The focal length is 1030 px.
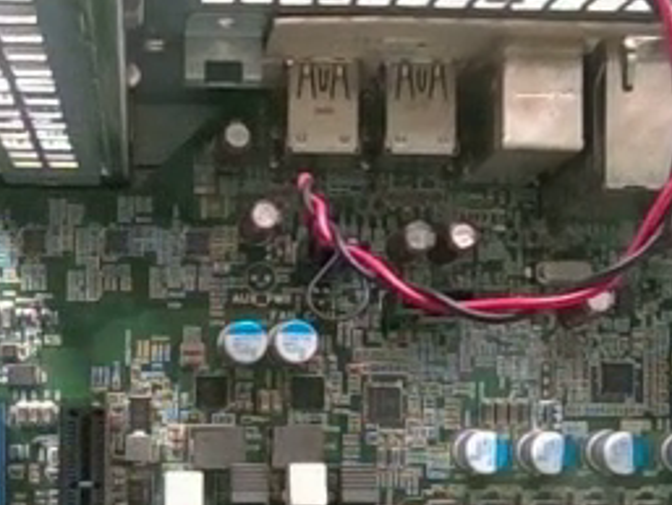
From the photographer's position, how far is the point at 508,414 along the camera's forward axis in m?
0.21

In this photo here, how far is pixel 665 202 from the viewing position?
4.35 inches

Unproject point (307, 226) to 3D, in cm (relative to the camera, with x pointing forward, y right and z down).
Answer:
(19.5, -0.6, -0.5)

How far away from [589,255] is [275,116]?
0.07m

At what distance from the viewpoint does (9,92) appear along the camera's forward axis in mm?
144

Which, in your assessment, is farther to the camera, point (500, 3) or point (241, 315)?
point (241, 315)

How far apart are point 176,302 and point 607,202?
8.2 centimetres

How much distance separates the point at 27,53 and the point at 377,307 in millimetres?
99

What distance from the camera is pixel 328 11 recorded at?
178mm

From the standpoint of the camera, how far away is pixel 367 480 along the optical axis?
7.24 inches

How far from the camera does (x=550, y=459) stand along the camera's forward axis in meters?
0.20

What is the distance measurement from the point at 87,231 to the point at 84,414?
0.04 metres

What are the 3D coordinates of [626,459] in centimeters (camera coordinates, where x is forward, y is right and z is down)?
(20.4, 5.5, 4.0)

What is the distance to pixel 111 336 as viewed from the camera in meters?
0.20

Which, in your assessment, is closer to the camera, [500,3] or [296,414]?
[500,3]

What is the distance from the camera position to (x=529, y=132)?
0.619 feet

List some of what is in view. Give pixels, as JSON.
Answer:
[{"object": "red cable", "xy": [500, 302]}]
